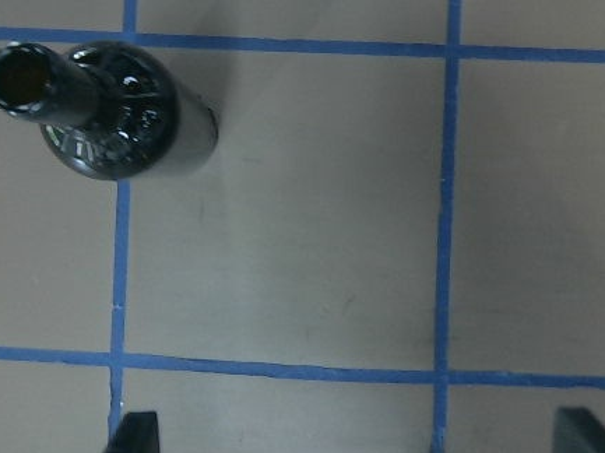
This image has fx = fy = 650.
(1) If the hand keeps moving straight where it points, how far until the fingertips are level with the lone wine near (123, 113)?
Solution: Still 15.9 cm.
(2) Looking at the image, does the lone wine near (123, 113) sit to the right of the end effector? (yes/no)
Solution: no
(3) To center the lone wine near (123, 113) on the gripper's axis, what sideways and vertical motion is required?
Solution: Move 9.8 cm left and 7.9 cm up.
